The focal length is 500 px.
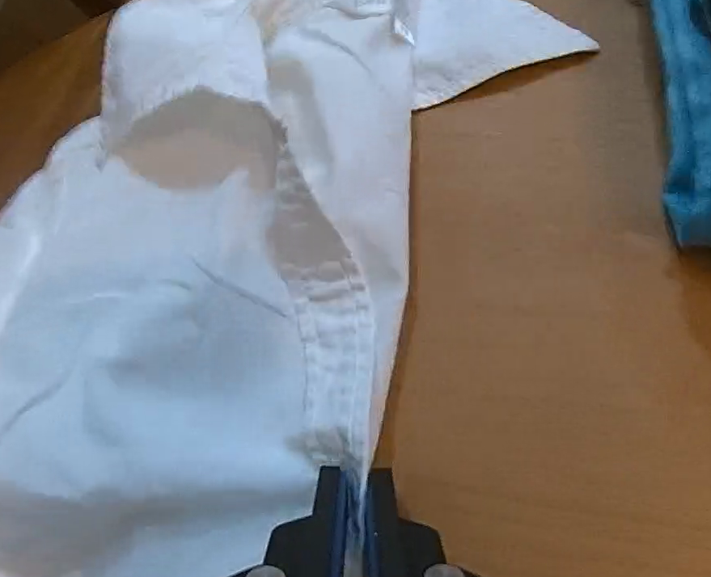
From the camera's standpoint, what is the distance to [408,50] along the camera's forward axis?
151 mm

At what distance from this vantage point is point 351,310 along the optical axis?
0.12m

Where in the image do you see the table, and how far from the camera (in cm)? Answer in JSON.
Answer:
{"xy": [595, 379], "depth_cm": 10.4}

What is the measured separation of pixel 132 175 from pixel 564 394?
0.547 ft

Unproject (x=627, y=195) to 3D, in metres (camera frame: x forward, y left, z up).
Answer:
(0.116, -0.071, 0.026)

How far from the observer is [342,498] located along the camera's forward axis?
0.324 ft

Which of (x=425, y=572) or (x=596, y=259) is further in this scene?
(x=596, y=259)

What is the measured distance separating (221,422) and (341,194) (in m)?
0.07

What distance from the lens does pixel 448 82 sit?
146 mm

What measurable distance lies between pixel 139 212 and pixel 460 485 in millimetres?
140

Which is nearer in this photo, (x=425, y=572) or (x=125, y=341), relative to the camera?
(x=425, y=572)

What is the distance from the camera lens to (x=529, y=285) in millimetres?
118

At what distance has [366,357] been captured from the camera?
0.12 meters

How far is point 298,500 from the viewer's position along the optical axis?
112 mm

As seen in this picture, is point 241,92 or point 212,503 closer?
point 212,503

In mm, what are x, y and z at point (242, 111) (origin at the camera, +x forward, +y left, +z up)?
(155, 37, 59)

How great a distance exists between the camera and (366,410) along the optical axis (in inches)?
4.43

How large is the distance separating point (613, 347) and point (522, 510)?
0.142ft
